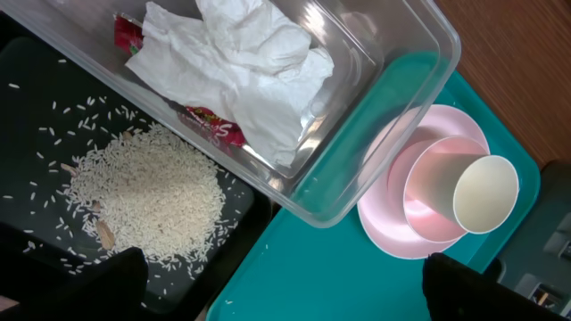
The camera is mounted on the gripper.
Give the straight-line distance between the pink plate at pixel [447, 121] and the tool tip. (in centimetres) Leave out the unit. 32.0
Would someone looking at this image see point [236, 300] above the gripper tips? no
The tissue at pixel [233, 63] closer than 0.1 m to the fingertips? no
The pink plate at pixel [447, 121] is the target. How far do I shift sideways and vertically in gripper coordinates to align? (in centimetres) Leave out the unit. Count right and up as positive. (19.0, -3.5)
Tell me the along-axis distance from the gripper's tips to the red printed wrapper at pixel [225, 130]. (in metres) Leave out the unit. 0.171
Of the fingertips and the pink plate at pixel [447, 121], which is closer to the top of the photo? the pink plate at pixel [447, 121]
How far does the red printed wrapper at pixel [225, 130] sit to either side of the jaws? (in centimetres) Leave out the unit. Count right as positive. -5.4
